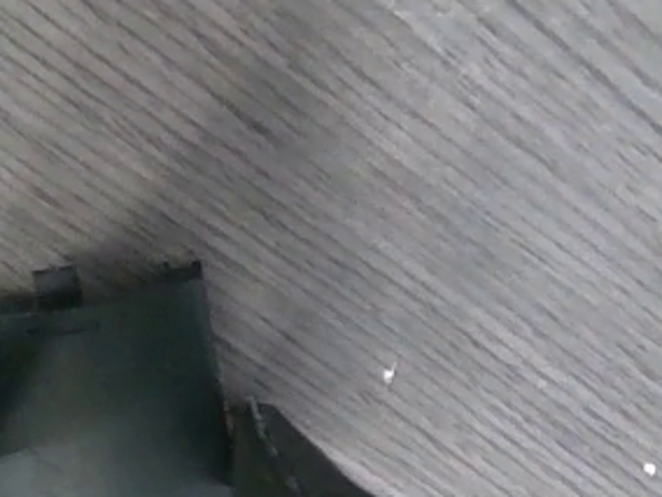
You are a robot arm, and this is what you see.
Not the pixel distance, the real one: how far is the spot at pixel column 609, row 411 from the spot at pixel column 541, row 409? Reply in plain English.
It's about 1 cm.

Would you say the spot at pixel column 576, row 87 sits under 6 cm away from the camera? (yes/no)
No.

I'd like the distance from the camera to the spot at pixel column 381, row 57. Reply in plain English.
Around 13 cm.

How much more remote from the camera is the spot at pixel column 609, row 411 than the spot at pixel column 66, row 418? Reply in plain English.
Around 2 cm, I think.

